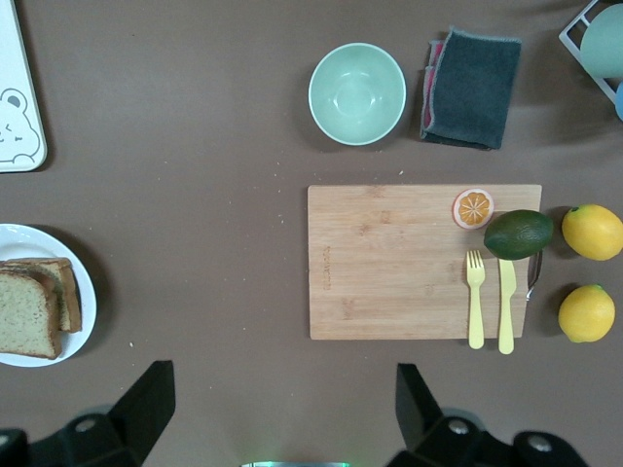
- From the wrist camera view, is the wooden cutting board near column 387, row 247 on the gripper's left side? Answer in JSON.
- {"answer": false}
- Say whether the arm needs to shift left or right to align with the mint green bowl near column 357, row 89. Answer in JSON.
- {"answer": "right"}
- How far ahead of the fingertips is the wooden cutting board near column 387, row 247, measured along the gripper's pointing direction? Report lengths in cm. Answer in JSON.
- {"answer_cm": 38.6}
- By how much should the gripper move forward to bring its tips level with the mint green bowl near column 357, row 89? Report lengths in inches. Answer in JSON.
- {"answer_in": 14.2}
